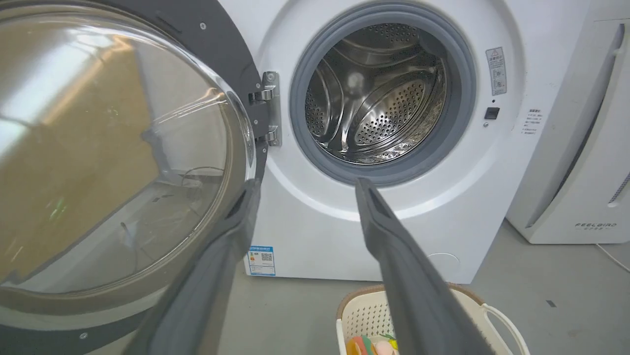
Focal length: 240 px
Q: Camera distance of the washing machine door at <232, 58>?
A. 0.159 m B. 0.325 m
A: B
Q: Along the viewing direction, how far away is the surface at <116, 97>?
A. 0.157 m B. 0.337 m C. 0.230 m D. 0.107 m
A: C
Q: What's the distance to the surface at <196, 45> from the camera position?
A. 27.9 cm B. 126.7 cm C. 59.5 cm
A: A
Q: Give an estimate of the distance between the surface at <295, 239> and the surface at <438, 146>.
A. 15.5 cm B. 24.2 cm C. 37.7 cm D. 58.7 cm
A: C
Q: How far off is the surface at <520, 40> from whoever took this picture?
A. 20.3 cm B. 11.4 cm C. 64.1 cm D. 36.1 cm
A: D
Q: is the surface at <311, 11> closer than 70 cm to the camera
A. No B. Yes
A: B
